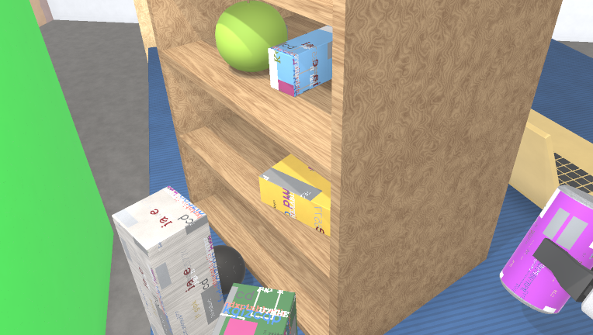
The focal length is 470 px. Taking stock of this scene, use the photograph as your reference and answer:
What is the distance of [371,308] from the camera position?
1.719ft

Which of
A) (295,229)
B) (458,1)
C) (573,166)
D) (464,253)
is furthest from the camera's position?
(573,166)

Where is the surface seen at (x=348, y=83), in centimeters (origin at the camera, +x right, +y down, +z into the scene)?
(3.7, -6.0, 33.5)

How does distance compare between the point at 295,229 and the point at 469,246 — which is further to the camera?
the point at 469,246

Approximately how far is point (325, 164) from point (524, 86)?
25.4cm

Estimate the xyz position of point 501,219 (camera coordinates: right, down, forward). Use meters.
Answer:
(0.326, 0.082, 0.744)

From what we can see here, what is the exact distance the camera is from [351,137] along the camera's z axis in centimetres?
36.5

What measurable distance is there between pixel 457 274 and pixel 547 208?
0.19 m

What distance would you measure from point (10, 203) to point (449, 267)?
2.741ft

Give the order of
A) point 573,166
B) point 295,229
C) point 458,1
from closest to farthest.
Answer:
point 458,1 → point 295,229 → point 573,166

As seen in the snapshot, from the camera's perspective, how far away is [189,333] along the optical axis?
20.42 inches

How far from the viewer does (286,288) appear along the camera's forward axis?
2.059 ft

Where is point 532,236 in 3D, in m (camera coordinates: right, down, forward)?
(0.243, 0.071, 0.481)

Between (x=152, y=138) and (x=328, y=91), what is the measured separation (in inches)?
22.97

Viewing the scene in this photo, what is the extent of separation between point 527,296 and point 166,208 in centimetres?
37.7

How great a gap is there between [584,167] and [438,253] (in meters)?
0.44

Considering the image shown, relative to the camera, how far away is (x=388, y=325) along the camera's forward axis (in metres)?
0.57

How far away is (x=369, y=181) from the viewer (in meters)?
0.41

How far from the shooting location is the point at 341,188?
38.7cm

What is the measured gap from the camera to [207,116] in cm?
71.9

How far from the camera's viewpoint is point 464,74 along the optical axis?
42.0 centimetres

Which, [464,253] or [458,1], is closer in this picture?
[458,1]

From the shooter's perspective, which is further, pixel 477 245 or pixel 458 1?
pixel 477 245
